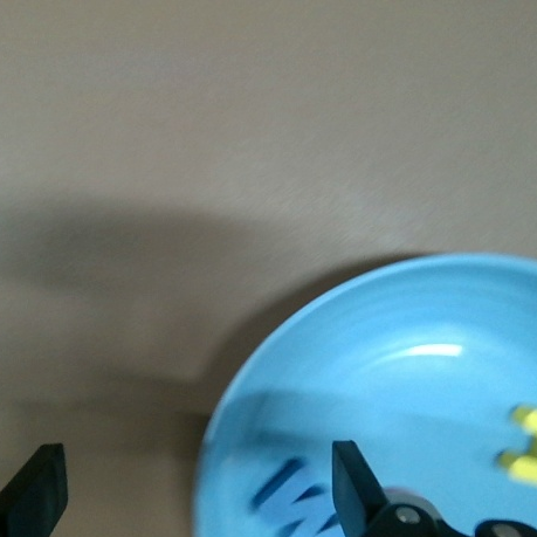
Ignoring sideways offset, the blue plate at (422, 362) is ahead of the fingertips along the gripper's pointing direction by 1.1 in.
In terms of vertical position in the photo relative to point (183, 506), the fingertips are further up.
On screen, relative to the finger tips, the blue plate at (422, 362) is higher.
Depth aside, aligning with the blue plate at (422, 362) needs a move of 3.6 in to the right and 0.9 in up.
